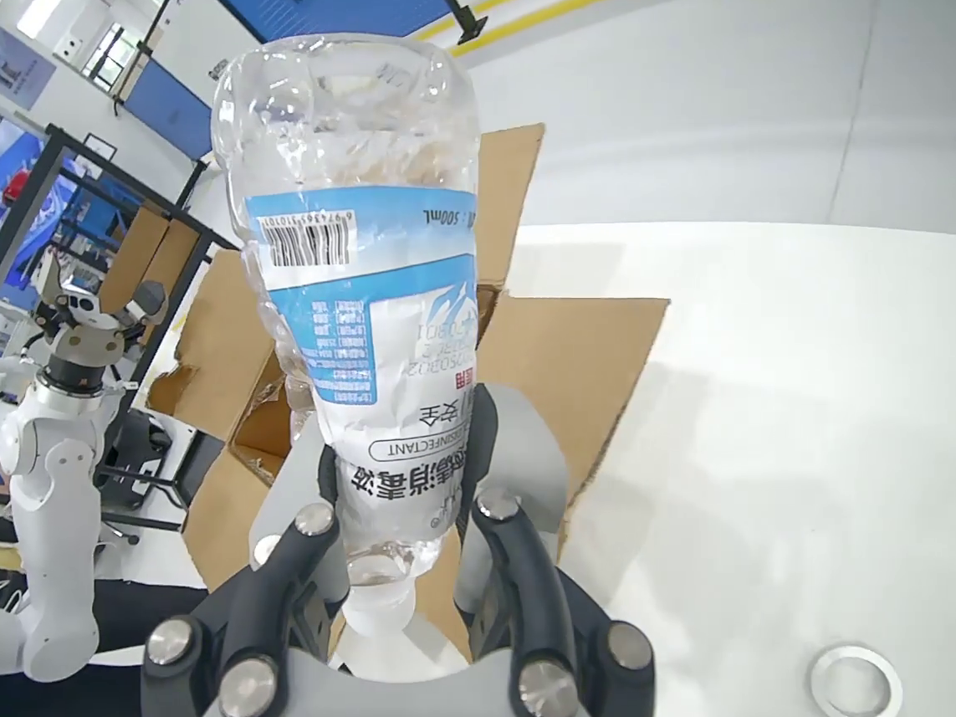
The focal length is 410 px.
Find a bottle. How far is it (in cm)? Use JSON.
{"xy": [361, 273], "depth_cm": 8.0}
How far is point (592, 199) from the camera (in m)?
1.249
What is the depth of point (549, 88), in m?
1.576
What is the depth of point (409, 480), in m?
0.104
